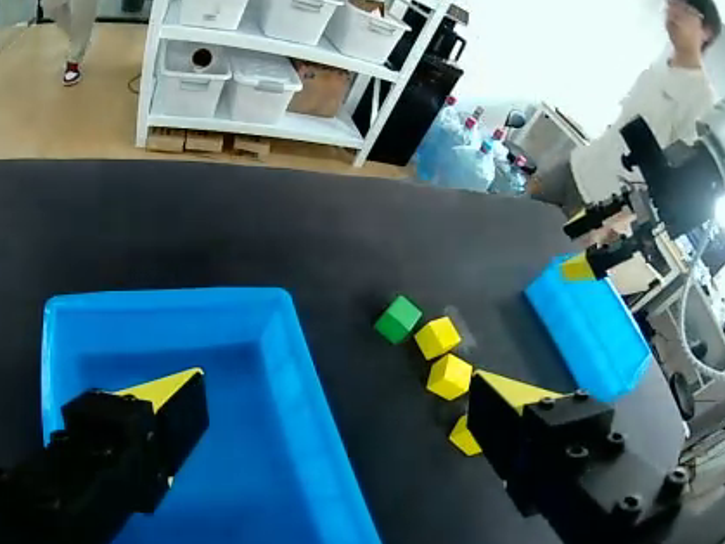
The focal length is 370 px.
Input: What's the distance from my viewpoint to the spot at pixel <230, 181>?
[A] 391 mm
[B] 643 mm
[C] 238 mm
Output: A
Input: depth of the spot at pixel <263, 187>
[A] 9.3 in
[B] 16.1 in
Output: B
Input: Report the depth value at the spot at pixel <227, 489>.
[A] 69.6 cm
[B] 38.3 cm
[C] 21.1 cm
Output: C
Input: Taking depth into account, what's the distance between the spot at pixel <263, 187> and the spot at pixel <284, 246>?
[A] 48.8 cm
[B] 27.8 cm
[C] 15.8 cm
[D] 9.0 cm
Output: D
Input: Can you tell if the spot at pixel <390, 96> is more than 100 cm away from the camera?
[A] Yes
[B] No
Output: A
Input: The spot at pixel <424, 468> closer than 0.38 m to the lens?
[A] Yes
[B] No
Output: A
